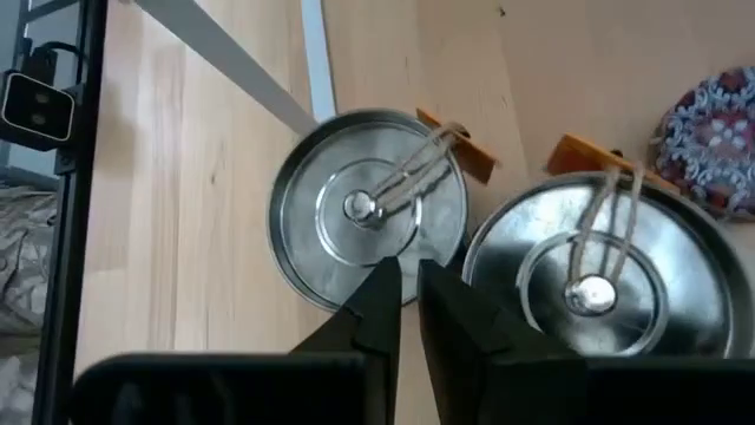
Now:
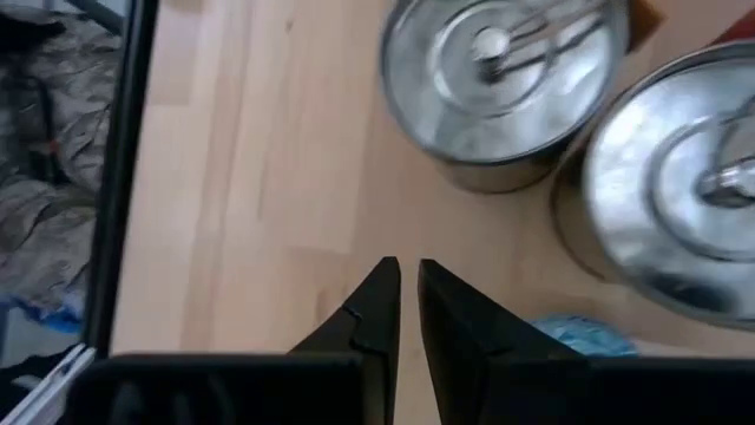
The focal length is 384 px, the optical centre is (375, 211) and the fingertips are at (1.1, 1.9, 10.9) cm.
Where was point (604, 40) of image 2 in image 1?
[454, 185]
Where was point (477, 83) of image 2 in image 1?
[357, 236]
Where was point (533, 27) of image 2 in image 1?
[396, 180]
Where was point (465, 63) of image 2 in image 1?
[345, 220]
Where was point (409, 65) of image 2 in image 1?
[297, 230]
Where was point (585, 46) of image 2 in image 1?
[441, 191]
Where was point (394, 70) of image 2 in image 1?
[286, 239]
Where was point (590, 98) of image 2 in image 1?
[455, 234]
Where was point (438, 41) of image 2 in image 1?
[319, 203]
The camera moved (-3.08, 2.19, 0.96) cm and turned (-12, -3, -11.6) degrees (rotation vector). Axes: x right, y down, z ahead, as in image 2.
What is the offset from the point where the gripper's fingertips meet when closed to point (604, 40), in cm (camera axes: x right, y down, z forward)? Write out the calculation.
Same point in image 1: (454, 185)
Lens distortion: small
Corrected for the turn = (454, 185) rotated by (12, 3, 11.6) degrees = (490, 121)
Disparity in x = 490 - 604 = -114 px
Pixels from centre = 490 - 375 = 115 px
Depth = (focal length × move right - pixels from centre × move ahead) / disparity = (384 × (-3.08) - 115 × 0.96) / (-114) = (-1182.72 - 110.4) / (-114) = -1293.12 / (-114) = 11.3 cm
Right of the camera = (x - centre x) × depth / focal length = (604 - 375) × 11.3 / 384 = 6.7 cm
Down from the camera = (y - centre y) × depth / focal length = (40 - 211) × 11.3 / 384 = -5.0 cm
From the fingertips = (right, down, depth) - fingertips = (6.7, -5.0, 11.3) - (1.1, 1.9, 10.9) = (5.6, -6.9, 0.4) cm
If I closed now, would that point be between the fingertips? no
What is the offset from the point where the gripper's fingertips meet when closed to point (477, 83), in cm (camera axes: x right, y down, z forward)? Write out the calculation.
Same point in image 1: (357, 236)
Lens distortion: small
Corrected for the turn = (357, 236) rotated by (12, 3, 11.6) degrees = (380, 154)
Disparity in x = 380 - 477 = -97 px
Pixels from centre = 380 - 375 = 5 px
Depth = (focal length × move right - pixels from centre × move ahead) / disparity = (384 × (-3.08) - 5 × 0.96) / (-97) = (-1182.72 - 4.8) / (-97) = -1187.52 / (-97) = 12.2 cm
Right of the camera = (x - centre x) × depth / focal length = (477 - 375) × 12.2 / 384 = 3.2 cm
Down from the camera = (y - centre y) × depth / focal length = (83 - 211) × 12.2 / 384 = -4.1 cm
From the fingertips = (right, down, depth) - fingertips = (3.2, -4.1, 12.2) - (1.1, 1.9, 10.9) = (2.1, -6.0, 1.3) cm
If I closed now, would that point be between the fingertips? no
